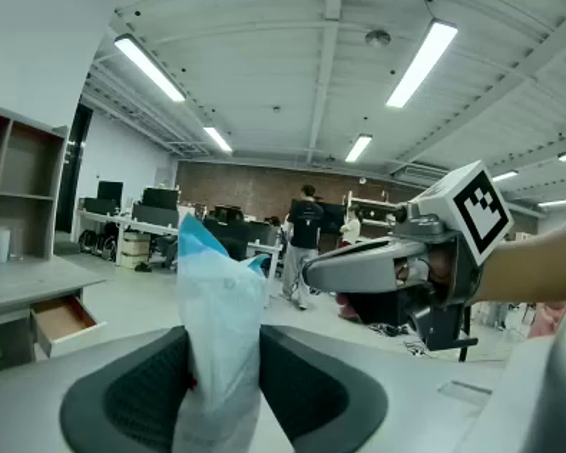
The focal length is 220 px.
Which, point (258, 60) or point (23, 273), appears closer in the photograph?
point (23, 273)

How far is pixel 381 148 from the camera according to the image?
14.397 ft

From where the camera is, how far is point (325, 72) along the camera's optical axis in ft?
6.87

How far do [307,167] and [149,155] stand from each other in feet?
12.70

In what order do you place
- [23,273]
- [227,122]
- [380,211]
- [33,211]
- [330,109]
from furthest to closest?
[380,211] → [227,122] → [330,109] → [33,211] → [23,273]

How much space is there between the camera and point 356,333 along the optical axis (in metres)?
2.35

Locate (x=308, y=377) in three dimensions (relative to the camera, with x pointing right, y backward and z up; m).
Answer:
(0.011, -0.067, -0.051)

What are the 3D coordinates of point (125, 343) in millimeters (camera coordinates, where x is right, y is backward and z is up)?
(-57, -62, -47)

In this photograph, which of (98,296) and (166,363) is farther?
(98,296)

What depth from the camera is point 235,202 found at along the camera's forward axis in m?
4.97

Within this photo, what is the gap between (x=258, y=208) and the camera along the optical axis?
4985 mm

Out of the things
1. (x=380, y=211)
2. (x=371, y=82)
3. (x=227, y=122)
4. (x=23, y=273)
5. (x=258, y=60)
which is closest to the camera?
(x=23, y=273)

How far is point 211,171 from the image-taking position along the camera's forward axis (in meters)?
4.97

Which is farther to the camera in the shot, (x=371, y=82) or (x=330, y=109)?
(x=330, y=109)

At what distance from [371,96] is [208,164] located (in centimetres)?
381.9

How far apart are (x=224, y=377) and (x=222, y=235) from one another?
2106 mm

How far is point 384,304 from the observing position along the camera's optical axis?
0.22 m

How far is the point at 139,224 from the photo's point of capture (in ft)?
8.44

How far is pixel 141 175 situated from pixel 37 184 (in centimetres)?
444.0

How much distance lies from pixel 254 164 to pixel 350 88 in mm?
2896

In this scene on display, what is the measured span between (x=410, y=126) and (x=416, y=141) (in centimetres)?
59.8

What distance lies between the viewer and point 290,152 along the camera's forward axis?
16.327ft

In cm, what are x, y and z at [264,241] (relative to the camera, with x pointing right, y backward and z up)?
(-21.6, -258.5, -18.1)
